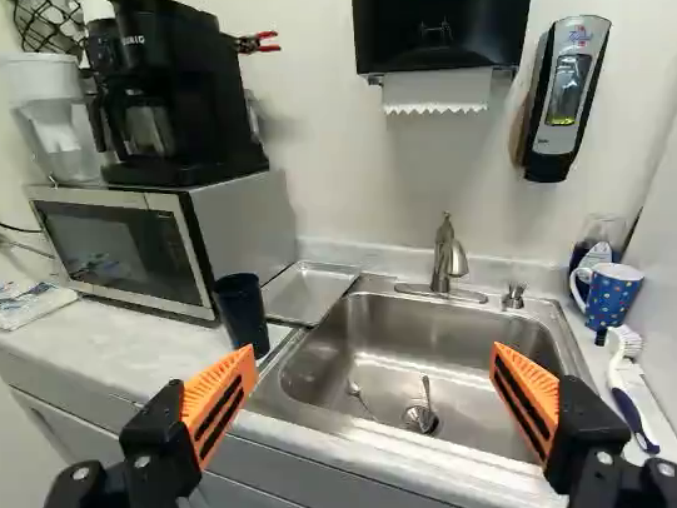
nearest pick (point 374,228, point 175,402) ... Point 175,402
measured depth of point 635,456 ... 14 inches
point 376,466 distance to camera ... 16 inches
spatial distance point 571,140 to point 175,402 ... 31 inches
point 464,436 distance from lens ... 21 inches
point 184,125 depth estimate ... 29 inches
